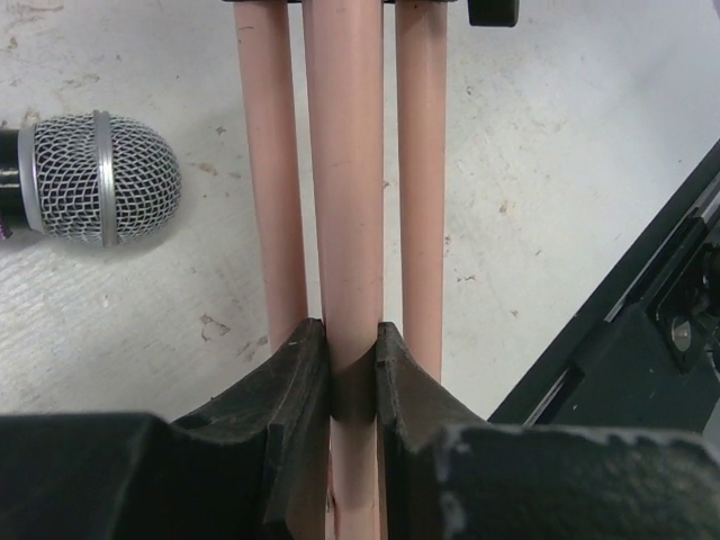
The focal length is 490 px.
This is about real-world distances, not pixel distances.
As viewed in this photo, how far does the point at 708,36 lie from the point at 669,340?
1.125ft

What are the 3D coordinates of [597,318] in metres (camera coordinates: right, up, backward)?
(0.185, -0.038, -0.373)

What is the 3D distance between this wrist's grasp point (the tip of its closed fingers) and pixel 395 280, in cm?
13.3

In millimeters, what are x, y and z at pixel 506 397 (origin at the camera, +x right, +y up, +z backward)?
(95, -83, -312)

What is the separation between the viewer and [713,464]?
0.032 meters

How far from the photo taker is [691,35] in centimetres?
48.8

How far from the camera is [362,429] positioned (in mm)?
132

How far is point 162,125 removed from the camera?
0.224 meters

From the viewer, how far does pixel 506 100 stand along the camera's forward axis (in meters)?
0.341

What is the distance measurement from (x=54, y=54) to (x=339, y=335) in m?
0.183

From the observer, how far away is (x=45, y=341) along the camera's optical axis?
0.193 m

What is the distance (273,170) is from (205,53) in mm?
141

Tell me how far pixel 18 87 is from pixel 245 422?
198 mm

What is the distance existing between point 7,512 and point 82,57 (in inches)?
9.10

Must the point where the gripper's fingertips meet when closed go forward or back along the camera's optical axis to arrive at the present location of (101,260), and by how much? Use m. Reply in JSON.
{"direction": "forward", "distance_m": 0.056}

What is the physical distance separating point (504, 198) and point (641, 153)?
18.3 centimetres

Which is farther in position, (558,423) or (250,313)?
(558,423)

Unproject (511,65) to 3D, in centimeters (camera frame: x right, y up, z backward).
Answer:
(10.8, 14.6, -34.6)

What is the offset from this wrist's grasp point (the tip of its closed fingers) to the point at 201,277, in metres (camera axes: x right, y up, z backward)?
(-0.070, 0.015, -0.076)

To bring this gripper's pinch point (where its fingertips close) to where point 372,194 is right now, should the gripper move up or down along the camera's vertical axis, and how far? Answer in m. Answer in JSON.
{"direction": "up", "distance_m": 0.036}

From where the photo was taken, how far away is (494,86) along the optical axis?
0.336 metres

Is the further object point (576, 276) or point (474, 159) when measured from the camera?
point (576, 276)

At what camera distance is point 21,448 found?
33 mm

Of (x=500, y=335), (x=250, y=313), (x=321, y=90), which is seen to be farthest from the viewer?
(x=500, y=335)

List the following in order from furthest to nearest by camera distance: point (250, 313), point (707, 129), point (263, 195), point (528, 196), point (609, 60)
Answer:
1. point (707, 129)
2. point (609, 60)
3. point (528, 196)
4. point (250, 313)
5. point (263, 195)

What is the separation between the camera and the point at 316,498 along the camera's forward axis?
0.330ft

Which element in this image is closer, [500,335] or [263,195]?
[263,195]
